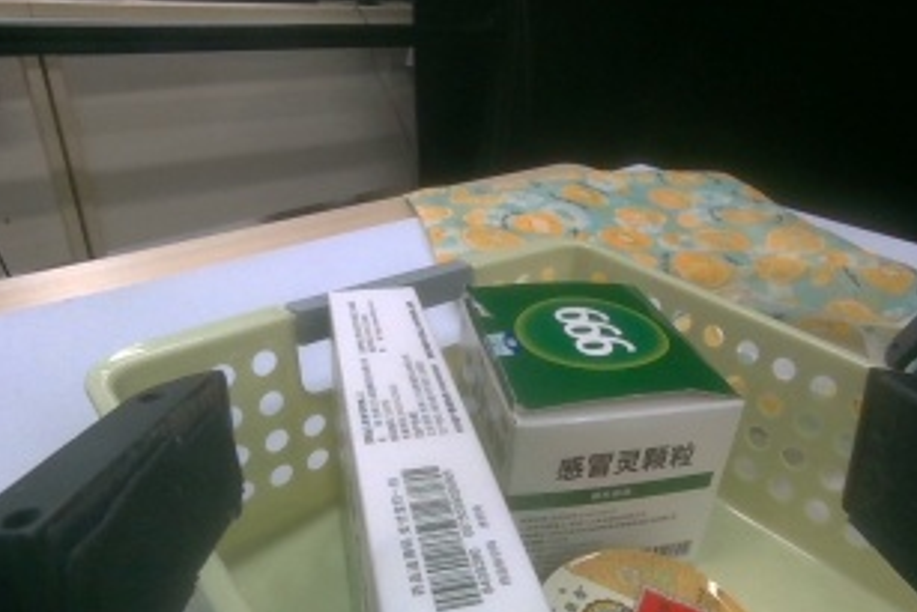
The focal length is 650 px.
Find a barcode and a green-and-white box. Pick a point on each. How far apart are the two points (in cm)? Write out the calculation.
Barcode: at (449, 568), depth ≈ 11.7 cm
Green-and-white box: at (607, 413), depth ≈ 19.4 cm
Difference in the image plane ≈ 4.9 cm
Depth difference = 19.4 - 11.7 = 7.7 cm
Distance = √(difference in the image plane² + depth difference²) = √(4.9² + 7.7²) = 9.1 cm
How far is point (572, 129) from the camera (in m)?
1.279
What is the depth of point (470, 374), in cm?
24.4
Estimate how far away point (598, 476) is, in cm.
20.5
